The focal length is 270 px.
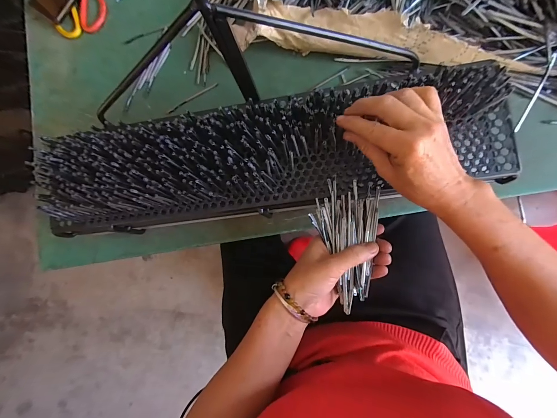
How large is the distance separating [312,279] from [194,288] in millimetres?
940

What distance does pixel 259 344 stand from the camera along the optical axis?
295mm

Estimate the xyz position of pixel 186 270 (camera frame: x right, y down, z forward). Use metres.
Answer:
(-0.369, 0.246, 1.083)

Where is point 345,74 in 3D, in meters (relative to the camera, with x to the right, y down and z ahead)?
(0.108, -0.218, 0.438)

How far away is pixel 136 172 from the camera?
331 millimetres

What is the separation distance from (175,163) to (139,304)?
3.356 feet

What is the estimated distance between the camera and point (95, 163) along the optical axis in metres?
0.340

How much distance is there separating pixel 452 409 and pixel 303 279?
0.544 ft

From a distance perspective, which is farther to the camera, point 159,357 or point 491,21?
point 159,357

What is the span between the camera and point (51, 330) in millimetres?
1168

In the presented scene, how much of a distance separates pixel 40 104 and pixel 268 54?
438 millimetres

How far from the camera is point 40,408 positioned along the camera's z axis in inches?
45.08

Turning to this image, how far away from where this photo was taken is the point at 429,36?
0.375 meters

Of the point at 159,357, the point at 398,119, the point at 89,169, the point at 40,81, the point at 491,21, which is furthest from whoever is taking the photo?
the point at 159,357

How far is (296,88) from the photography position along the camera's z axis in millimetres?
458

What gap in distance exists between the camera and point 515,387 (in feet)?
2.933

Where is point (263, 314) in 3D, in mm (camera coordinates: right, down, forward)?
(-16, 119, 304)

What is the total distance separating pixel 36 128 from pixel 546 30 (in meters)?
0.826

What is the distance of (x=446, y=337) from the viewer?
15.82 inches

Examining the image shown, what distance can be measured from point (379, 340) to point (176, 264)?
0.903m

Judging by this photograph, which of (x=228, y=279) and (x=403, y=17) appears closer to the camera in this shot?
(x=403, y=17)

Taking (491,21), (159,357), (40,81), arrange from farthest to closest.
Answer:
(159,357) > (40,81) > (491,21)

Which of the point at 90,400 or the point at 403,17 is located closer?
the point at 403,17
